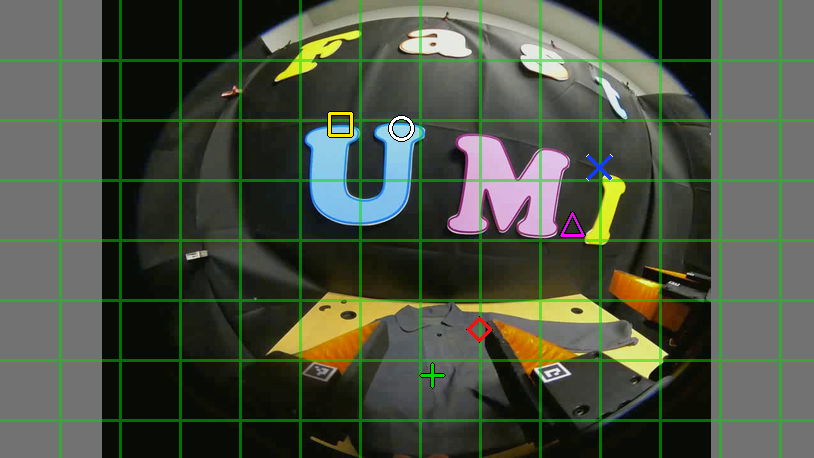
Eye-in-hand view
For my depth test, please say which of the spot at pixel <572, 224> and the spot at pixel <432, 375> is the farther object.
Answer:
spot at pixel <572, 224>
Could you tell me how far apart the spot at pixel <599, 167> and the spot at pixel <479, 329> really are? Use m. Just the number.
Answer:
0.724
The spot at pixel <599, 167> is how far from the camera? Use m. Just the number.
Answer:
0.412
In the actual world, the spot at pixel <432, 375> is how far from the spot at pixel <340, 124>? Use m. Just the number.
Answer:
0.759
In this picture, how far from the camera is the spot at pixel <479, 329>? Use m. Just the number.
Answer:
0.509
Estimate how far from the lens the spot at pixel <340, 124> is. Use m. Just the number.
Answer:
0.492
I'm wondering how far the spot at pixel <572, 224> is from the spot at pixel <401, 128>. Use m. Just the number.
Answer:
0.616
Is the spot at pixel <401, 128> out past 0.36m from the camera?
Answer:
yes
